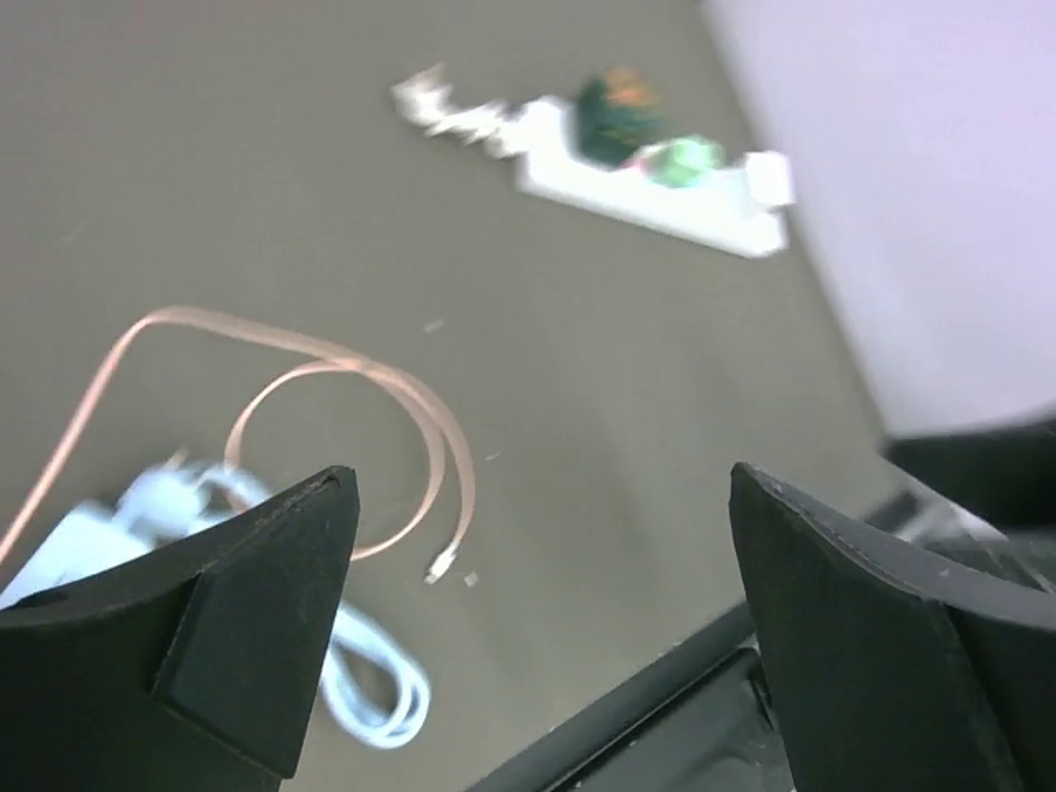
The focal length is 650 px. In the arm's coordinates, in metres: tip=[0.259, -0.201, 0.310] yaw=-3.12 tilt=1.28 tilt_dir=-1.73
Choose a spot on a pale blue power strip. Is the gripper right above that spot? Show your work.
Pale blue power strip: pixel (162, 507)
Where the gripper would land: (297, 579)
Offset right in the image ≈ -0.078 m
Offset up in the image ≈ 0.028 m
Image right, in the arm's axes = (cos(yaw), sin(yaw)) = (cos(-3.12), sin(-3.12)) = (-1.000, -0.022)
Image up, in the arm's axes = (-sin(yaw), cos(yaw)) = (0.022, -1.000)
Move = offset right · image right + offset up · image up = -0.078 · (-1.000, -0.022) + 0.028 · (0.022, -1.000) = (0.079, -0.026) m
Goal = tip + move = (0.259, -0.201) + (0.079, -0.026) = (0.338, -0.227) m
Distance to move = √(0.079² + (-0.026)²) = 0.083 m
Lined up (within 0.02 m)? 0.083 ≥ 0.02, so no
